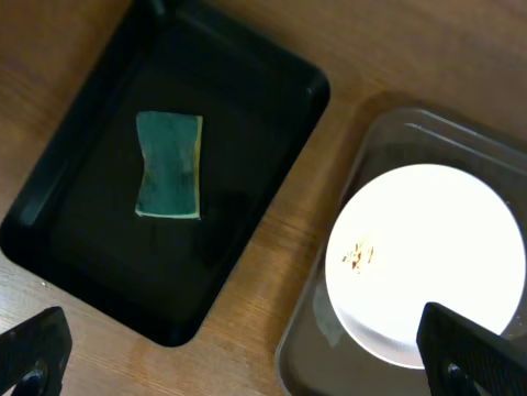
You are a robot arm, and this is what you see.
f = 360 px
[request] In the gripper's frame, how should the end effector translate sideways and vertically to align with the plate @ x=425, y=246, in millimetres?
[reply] 173 mm right / 121 mm down
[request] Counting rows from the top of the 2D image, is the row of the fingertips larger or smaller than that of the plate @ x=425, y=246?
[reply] larger
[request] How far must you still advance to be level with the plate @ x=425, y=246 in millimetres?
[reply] 219 mm
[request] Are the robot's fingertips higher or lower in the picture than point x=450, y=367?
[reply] higher
